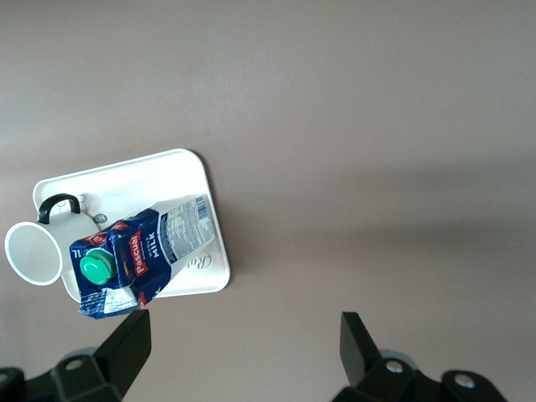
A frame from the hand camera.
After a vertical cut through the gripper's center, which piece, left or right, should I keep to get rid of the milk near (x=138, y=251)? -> Right.
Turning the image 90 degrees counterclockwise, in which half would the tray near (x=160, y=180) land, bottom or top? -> Bottom.
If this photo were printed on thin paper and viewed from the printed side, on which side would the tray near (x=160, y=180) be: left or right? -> Left.
